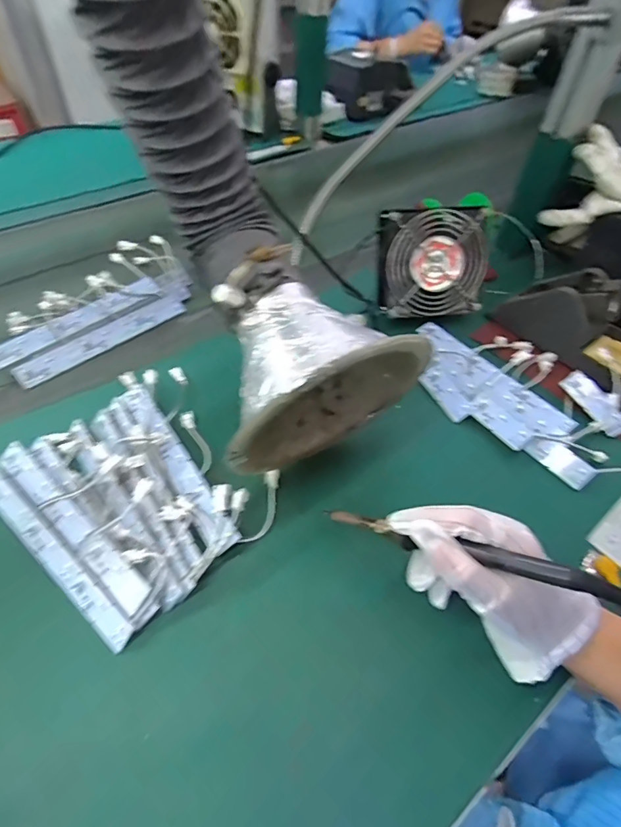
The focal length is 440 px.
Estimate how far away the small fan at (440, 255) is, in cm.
52.5
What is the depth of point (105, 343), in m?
0.501
